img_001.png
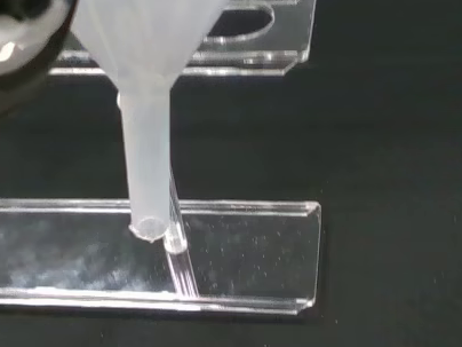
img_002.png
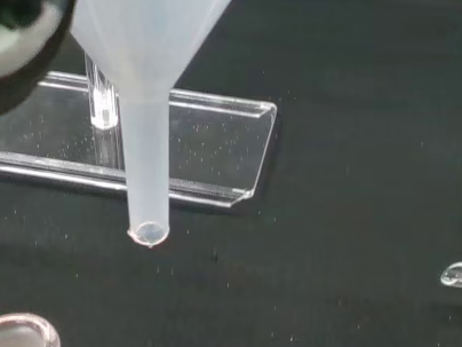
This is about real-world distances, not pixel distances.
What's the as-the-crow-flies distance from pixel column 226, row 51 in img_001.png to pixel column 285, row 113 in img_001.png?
Estimated: 10.5 inches.
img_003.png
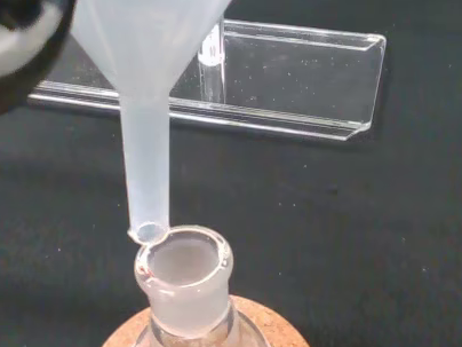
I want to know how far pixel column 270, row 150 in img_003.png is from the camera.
It's roughly 14.5 inches from the lens.
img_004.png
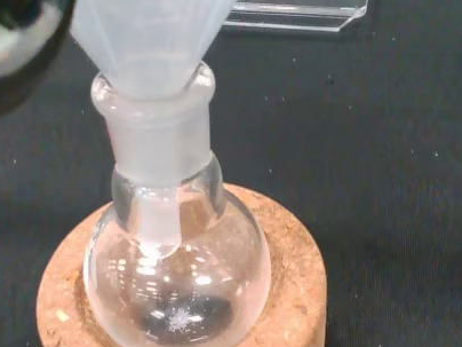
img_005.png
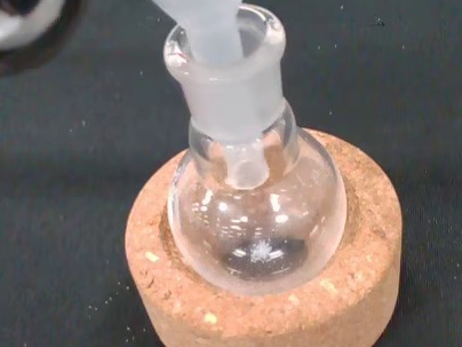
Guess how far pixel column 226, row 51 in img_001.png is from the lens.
Approximately 13.3 inches.
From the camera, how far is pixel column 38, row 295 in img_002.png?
Around 12.8 inches.
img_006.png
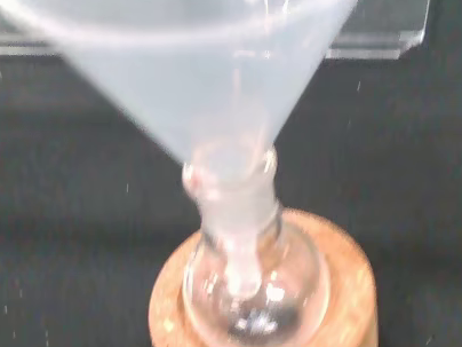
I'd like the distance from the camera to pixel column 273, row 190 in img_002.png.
15.4 inches.
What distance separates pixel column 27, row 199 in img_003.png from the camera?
Its depth is about 13.5 inches.
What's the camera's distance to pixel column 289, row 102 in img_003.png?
Roughly 15.5 inches from the viewpoint.
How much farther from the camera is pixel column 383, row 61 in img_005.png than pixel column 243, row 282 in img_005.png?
Around 4.3 inches deeper.
